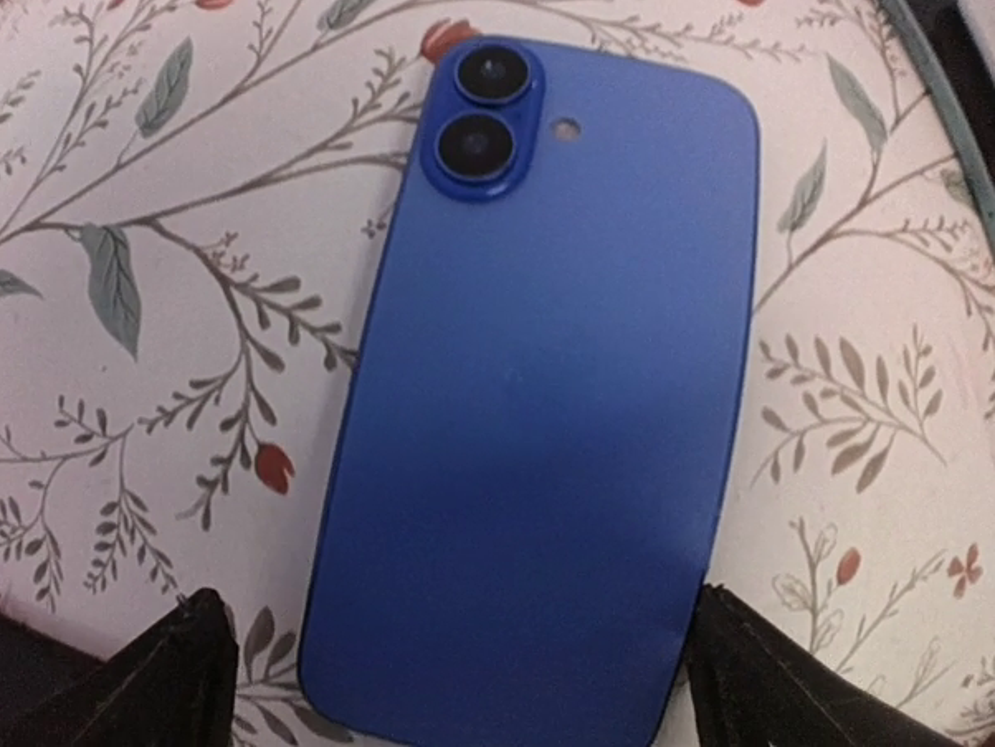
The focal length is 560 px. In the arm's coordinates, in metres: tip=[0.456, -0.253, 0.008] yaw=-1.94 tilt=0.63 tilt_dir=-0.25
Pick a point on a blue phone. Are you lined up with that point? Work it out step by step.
Blue phone: pixel (534, 458)
Where the gripper would land if lowered vertically: (463, 626)
Gap right in the image ~ 0.012 m
Gap up in the image ~ 0.032 m
Image right, in the arm's axes = (cos(yaw), sin(yaw)) = (cos(-1.94), sin(-1.94)) = (-0.361, -0.933)
Image up, in the arm's axes = (-sin(yaw), cos(yaw)) = (0.933, -0.361)
Move = gap right * image right + gap up * image up = 0.012 * (-0.361, -0.933) + 0.032 * (0.933, -0.361) = (0.026, -0.023) m
Goal = tip + move = (0.456, -0.253) + (0.026, -0.023) = (0.482, -0.276) m
Distance to move = sqrt(0.026**2 + (-0.023)**2) = 0.035 m
Lined up (within 0.02 m)? 0.035 >= 0.02, so no
